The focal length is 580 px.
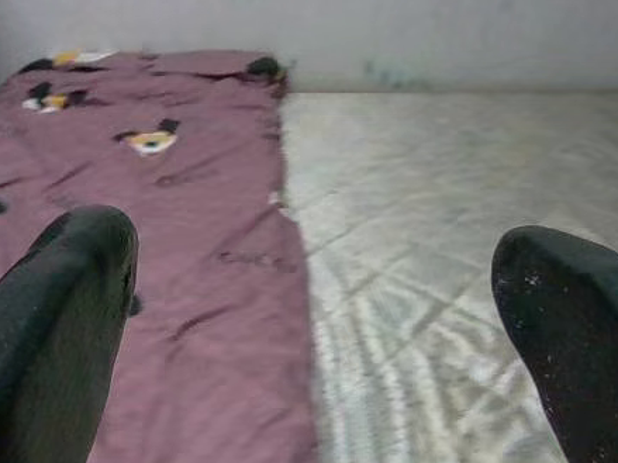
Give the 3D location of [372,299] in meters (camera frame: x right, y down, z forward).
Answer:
(0.077, 0.083, 0.714)

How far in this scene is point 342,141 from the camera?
1.100m

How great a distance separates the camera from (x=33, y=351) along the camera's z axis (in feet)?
0.202

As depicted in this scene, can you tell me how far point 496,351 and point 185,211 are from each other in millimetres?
453

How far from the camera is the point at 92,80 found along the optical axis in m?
1.161

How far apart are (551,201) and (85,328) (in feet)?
3.134

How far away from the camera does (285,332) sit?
628 mm

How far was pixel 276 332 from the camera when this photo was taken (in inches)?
24.61

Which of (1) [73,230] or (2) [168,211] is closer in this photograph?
(1) [73,230]

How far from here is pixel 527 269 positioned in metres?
0.093

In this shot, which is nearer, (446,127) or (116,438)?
(116,438)

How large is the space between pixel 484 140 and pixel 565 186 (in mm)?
204

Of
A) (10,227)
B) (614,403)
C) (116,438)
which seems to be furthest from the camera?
(10,227)

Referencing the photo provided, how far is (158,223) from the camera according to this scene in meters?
0.796

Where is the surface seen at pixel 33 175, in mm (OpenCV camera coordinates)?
(-444, -90, 892)

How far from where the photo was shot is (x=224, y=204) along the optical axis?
83.3 cm

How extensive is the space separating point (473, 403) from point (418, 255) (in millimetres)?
251

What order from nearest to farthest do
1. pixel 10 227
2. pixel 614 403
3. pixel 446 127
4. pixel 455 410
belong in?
pixel 614 403, pixel 455 410, pixel 10 227, pixel 446 127

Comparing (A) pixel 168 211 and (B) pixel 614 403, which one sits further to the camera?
(A) pixel 168 211

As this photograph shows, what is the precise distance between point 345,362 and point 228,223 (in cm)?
27.3

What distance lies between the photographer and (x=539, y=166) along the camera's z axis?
103.9cm

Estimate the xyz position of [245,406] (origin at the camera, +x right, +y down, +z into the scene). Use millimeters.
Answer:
(-59, 161, 532)
